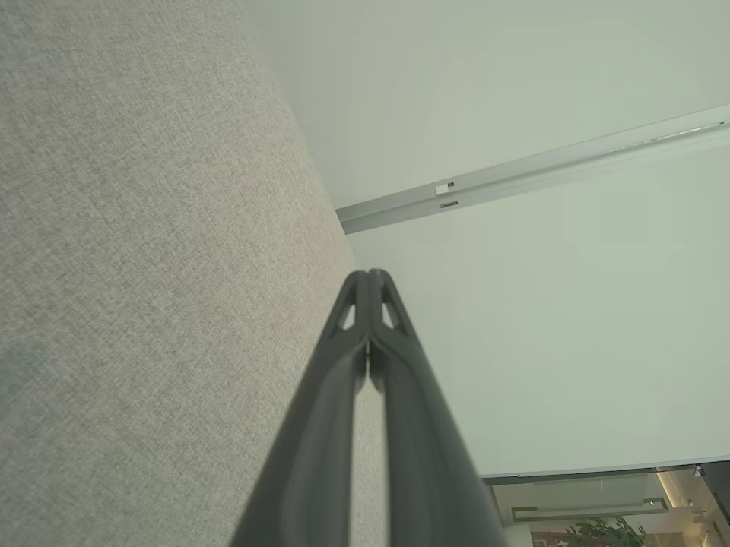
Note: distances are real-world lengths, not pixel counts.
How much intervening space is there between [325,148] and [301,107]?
8.6 centimetres

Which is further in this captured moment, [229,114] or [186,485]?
[229,114]

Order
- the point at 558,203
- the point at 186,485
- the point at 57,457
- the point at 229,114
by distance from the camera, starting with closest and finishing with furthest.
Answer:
the point at 57,457, the point at 186,485, the point at 229,114, the point at 558,203

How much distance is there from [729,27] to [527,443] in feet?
3.637

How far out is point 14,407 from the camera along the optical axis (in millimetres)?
116

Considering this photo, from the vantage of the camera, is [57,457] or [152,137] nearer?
[57,457]

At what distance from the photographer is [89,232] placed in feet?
0.480

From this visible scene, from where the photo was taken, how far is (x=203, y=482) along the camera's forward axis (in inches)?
7.09

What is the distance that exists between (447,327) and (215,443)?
31.89 inches

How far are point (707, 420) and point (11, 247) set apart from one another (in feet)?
4.987

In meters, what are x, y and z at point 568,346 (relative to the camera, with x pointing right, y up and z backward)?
(0.518, -0.183, -0.949)

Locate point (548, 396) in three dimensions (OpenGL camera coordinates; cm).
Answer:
(51.7, -34.3, -105.0)

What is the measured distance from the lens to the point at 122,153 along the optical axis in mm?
166

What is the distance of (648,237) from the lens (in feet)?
2.522

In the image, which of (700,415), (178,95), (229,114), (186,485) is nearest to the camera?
(186,485)

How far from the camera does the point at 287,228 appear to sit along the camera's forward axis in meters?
0.303

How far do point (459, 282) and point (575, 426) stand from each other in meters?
0.644

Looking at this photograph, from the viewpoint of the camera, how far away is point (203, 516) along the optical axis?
17.7cm

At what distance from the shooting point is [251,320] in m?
0.235

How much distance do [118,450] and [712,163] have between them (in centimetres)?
96.3

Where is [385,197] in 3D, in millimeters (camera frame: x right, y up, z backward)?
(44, 158, -761)

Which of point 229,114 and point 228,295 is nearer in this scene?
point 228,295

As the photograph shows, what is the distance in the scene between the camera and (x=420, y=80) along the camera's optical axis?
0.628 m
